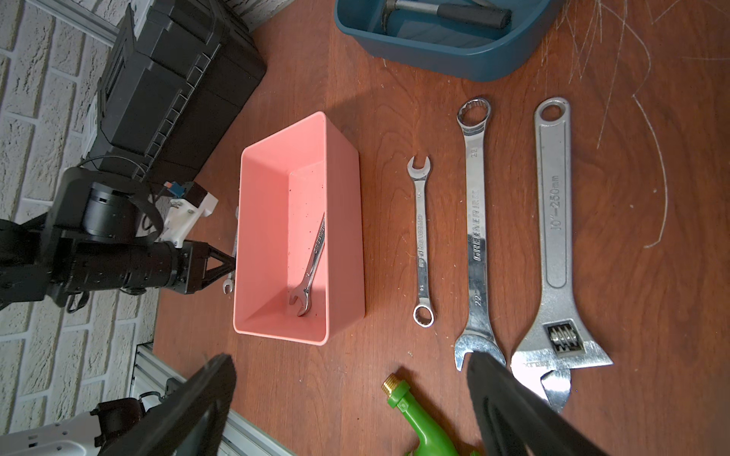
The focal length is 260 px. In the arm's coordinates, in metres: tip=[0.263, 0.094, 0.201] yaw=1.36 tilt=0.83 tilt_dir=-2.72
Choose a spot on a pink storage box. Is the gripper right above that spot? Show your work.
Pink storage box: pixel (343, 220)
Going straight down, the gripper lands at: (463, 311)
Gap right in the image ≈ -0.112 m
Gap up in the image ≈ 0.089 m
Image right, in the arm's axes = (cos(yaw), sin(yaw)) = (cos(1.36), sin(1.36)) = (0.209, 0.978)
Image up, in the arm's axes = (-sin(yaw), cos(yaw)) = (-0.978, 0.209)
Move = gap right × image right + gap up × image up = -0.112 × (0.209, 0.978) + 0.089 × (-0.978, 0.209) = (-0.110, -0.091) m
Target = tip + move = (0.263, 0.094) + (-0.110, -0.091) = (0.153, 0.003) m
Length of the move = √((-0.110)² + (-0.091)²) = 0.143 m
Lined up (within 0.02 m)? 0.143 ≥ 0.02, so no
